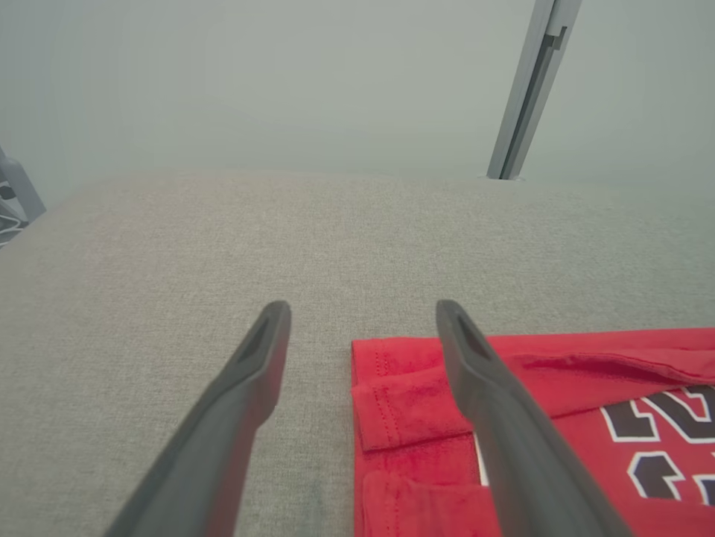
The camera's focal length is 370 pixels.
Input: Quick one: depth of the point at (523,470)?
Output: 2 inches
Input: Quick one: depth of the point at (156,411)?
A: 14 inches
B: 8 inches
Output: B
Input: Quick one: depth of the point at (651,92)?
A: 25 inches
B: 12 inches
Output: A
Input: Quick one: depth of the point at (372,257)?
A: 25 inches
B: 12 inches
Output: B
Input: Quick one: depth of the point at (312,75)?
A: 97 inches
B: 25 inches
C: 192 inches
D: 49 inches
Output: B
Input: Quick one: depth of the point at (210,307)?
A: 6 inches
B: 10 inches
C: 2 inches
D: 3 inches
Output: B
